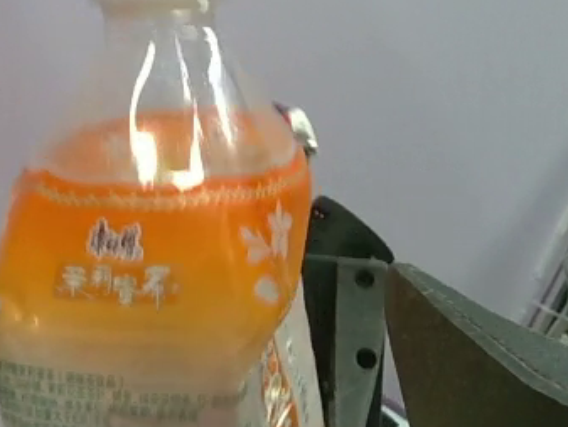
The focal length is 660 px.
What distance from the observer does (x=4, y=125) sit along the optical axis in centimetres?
67.8

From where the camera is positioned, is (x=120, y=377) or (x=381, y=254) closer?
(x=120, y=377)

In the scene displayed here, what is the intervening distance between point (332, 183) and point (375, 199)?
0.050 m

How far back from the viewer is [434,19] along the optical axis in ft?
2.300

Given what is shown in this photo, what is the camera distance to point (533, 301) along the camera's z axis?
2.496 feet

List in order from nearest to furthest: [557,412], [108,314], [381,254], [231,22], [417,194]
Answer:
[557,412] → [108,314] → [381,254] → [231,22] → [417,194]

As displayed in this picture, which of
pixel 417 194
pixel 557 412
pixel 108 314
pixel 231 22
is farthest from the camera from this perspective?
pixel 417 194

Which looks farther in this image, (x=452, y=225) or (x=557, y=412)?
(x=452, y=225)

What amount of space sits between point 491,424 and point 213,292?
4.9cm

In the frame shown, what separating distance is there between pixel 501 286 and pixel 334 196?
21.6 cm

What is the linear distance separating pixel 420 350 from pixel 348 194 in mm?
597

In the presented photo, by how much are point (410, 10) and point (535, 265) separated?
0.312m

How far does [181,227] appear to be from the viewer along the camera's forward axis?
0.391ft

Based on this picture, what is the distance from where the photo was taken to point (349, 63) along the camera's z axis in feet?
2.293

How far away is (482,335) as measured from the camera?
0.342 ft

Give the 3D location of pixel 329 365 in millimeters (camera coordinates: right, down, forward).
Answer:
(16, 55, 245)

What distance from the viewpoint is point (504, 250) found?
0.756 meters

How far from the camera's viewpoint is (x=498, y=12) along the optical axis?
27.86 inches

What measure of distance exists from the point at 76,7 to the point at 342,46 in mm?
281

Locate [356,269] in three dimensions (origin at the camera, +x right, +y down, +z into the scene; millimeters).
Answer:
(28, 22, 268)

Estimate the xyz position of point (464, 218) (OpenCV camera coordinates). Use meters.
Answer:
(0.195, 0.005, 0.744)

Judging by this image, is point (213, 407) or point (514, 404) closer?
point (514, 404)

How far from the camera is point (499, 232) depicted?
75.2 cm
